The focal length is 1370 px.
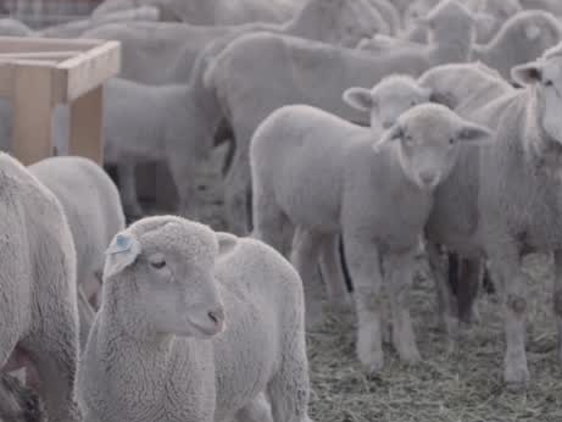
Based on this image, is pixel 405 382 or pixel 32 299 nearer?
pixel 32 299

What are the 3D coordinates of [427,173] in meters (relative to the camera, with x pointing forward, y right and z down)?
(6.63, 0.71, -0.18)

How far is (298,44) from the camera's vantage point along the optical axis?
32.0 feet

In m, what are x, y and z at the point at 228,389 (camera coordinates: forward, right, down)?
(4.53, -0.17, 0.59)

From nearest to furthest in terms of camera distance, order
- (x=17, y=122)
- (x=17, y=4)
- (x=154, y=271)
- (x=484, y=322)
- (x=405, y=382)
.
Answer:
(x=154, y=271)
(x=17, y=122)
(x=405, y=382)
(x=484, y=322)
(x=17, y=4)

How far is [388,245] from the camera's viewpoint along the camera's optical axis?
7.27 m

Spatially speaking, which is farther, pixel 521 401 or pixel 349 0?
pixel 349 0

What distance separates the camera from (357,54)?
9.88 meters

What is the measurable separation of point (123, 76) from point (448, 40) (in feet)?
8.55

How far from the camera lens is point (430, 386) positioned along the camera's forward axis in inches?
268

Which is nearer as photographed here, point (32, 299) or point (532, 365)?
point (32, 299)

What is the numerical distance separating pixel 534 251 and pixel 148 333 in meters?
3.45

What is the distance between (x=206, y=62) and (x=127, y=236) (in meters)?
6.15

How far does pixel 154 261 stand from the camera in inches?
164

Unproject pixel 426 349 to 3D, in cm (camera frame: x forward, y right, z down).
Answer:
(752, 80, 76)

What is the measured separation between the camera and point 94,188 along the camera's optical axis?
5.74 m

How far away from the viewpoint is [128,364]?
166 inches

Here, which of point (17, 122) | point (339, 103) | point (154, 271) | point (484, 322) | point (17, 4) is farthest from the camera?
point (17, 4)

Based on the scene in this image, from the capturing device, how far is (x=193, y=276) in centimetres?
414

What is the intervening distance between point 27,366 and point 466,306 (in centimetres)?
375

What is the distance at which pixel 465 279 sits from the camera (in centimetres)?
797

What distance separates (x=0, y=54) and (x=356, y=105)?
96.9 inches

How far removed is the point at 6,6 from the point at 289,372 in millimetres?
10014
